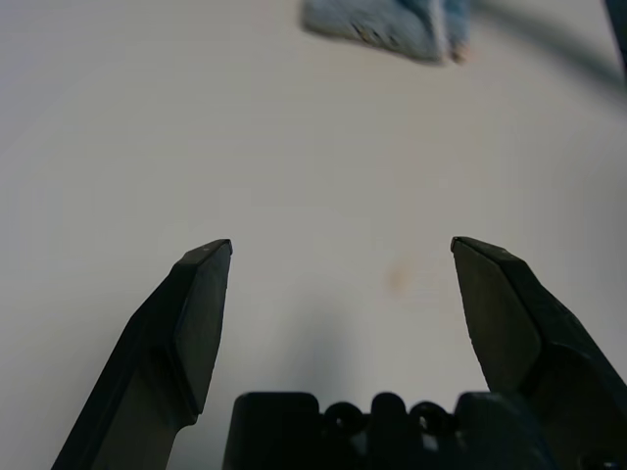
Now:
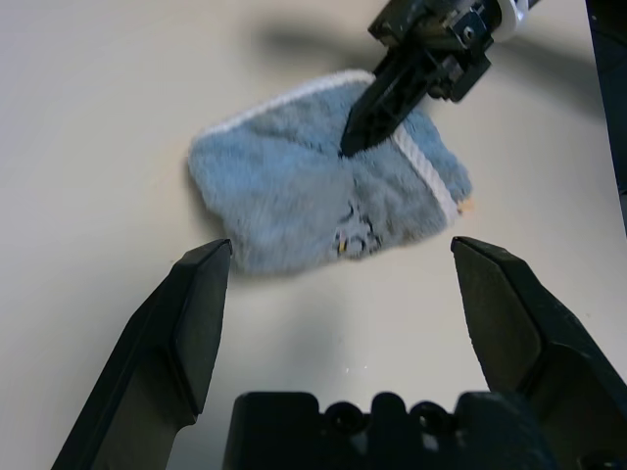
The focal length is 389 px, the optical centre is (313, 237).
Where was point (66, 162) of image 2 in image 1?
[145, 211]
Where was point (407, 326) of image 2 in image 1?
hidden
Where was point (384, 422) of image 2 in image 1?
on the gripper
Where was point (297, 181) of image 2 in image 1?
moved
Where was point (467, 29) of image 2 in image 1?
moved
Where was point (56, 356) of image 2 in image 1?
hidden
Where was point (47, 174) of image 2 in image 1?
[127, 222]
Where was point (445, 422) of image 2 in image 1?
on the gripper
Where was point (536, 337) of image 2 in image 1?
on the gripper
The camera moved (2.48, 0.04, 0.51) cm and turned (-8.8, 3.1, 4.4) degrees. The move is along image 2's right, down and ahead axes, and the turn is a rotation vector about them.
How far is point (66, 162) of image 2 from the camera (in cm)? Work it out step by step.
In image 1: (145, 211)
Lens distortion: small
Without the rotation = (145, 211) rotated by (8.8, -3.1, -4.4) degrees = (112, 163)
Shift in x = 112 - 66 = 46 px
Pixels from centre = 112 - 313 = -201 px
Depth = (focal length * move right - pixels from centre * move ahead) / shift = (389 * 2.48 - (-201) * 0.51) / 46 = (964.72 - (-102.51)) / 46 = 1067.23 / 46 = 23.2 cm
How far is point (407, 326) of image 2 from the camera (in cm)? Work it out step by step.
In image 1: hidden, so can't triangulate
Depth ≈ 21.5 cm
